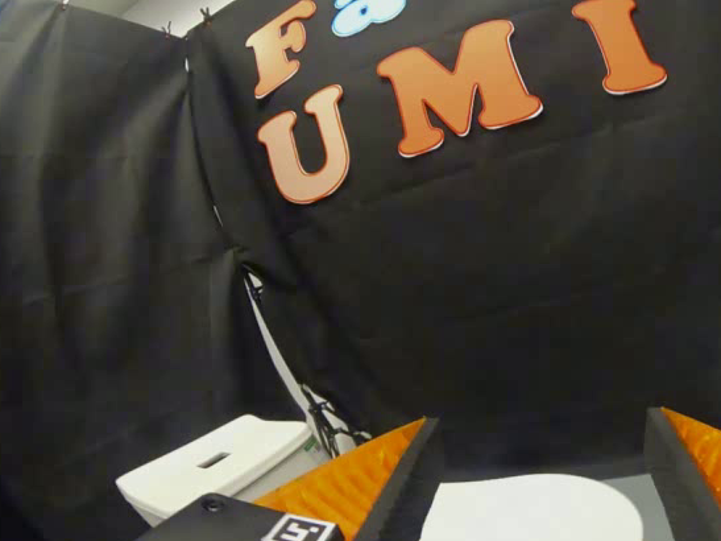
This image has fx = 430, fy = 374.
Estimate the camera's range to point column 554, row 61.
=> about 0.728 metres
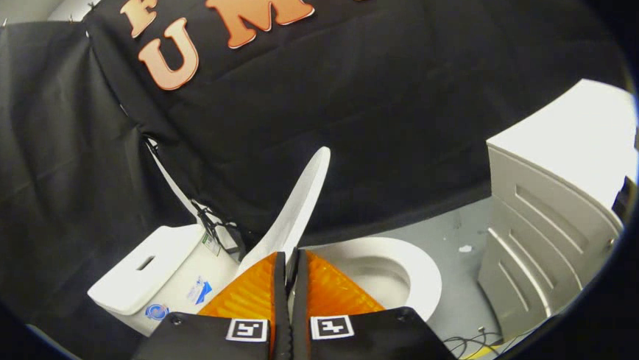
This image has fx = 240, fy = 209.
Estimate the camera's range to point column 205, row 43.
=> about 0.791 metres
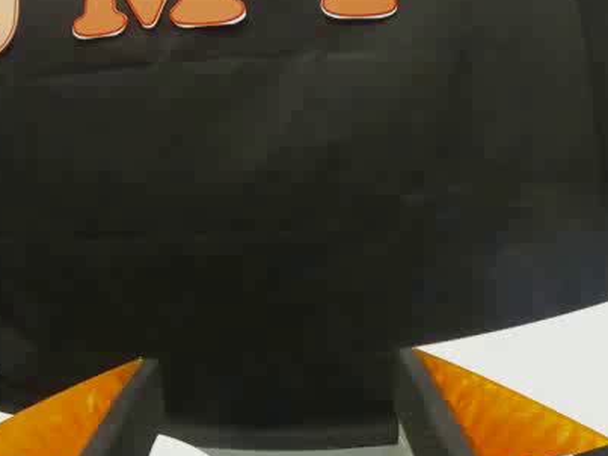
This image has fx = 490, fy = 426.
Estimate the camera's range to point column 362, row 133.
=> about 1.008 metres
